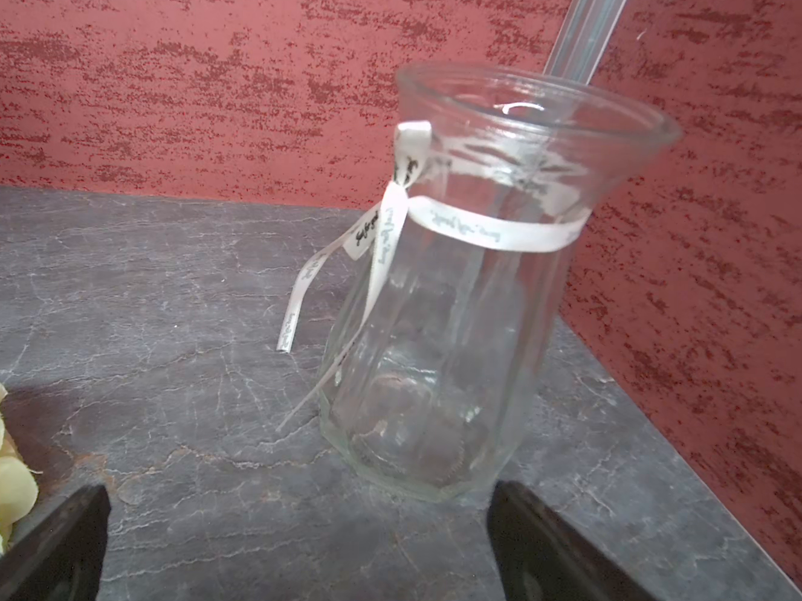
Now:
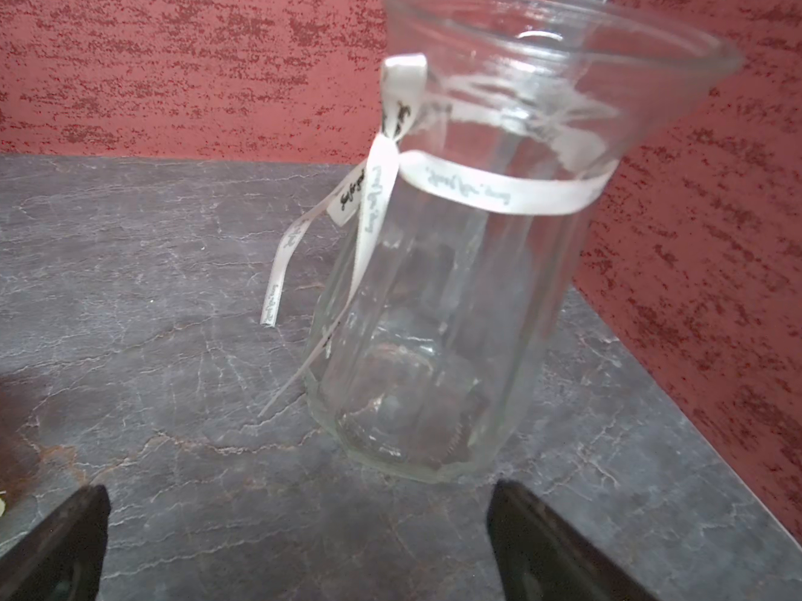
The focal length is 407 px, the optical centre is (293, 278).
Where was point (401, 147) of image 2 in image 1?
[410, 193]
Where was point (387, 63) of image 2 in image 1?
[399, 127]
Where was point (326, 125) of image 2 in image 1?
[338, 173]
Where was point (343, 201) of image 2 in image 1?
[358, 238]
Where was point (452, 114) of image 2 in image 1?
[452, 168]
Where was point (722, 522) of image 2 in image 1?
[715, 555]
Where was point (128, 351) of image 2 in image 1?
[154, 371]
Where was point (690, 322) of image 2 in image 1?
[682, 367]
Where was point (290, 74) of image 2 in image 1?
[306, 127]
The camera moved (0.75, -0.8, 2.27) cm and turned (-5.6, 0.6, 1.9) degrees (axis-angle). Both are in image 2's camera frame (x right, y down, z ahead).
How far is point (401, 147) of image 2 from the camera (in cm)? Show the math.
In image 1: (410, 193)
Lens distortion: small, but non-square pixels can throw off triangulation
Depth ≈ 12.5 cm
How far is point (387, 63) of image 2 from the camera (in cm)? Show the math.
In image 1: (399, 127)
Lens distortion: small, but non-square pixels can throw off triangulation
Depth ≈ 10.5 cm
